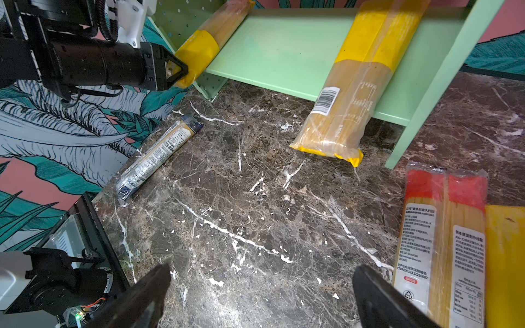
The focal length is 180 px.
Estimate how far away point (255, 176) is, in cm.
40.1
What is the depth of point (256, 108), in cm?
48.7
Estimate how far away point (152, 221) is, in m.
0.443
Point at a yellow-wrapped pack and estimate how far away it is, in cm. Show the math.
Position in the image: (197, 51)
Edges: (198, 29), (220, 48)
Size in pixels = √((220 - 198)² + (48 - 29)²) = 29 px
Real size ≈ 6.1 cm
Distance = focal length · real size / size in pixels = 180 · 6.1 / 29 = 37.9 cm
